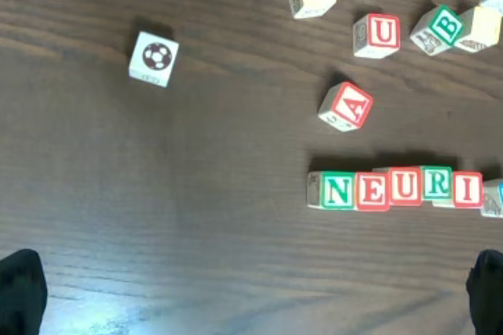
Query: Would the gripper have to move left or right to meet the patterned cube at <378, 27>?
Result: Right.
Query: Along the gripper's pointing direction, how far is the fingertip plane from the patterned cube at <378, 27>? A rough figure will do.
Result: Roughly 12 inches.
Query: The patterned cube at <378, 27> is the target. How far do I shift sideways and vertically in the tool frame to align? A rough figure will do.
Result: 4 inches to the right; 1 inch down.
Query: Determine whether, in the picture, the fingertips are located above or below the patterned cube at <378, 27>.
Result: The fingertips appear below the patterned cube at <378, 27> in the picture.
